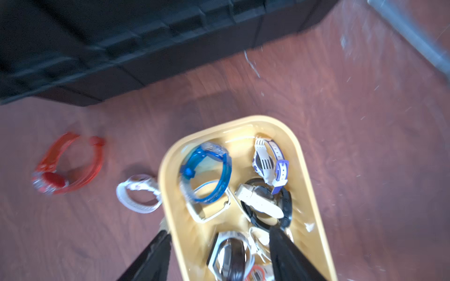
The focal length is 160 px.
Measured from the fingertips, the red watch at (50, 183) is 28.1 cm away.
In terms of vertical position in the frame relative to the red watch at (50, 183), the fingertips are further down.
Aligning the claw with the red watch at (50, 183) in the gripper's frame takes 24.9 cm to the left and 6.2 cm down.
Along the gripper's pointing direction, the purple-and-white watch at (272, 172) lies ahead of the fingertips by 10.9 cm.
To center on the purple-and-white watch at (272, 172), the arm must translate right.
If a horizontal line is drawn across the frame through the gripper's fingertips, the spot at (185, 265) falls below it.
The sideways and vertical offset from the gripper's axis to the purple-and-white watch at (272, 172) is 6.7 cm to the right and 4.0 cm down.
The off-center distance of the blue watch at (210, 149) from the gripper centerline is 1.7 cm to the left.
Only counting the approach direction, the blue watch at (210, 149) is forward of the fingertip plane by 13.0 cm.
